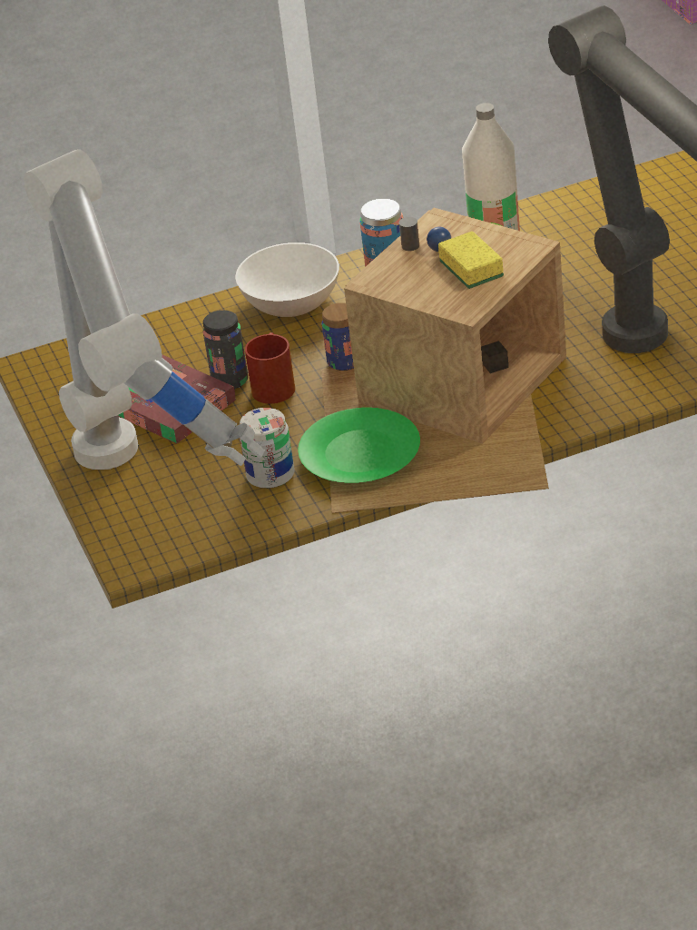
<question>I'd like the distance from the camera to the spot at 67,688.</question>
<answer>4.42 metres</answer>
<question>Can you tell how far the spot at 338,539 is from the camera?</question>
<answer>4.68 metres</answer>
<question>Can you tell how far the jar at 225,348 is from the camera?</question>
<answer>3.90 metres</answer>
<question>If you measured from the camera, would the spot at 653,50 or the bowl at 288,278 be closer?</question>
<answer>the bowl at 288,278</answer>
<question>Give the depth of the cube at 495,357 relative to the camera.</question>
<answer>3.87 metres</answer>
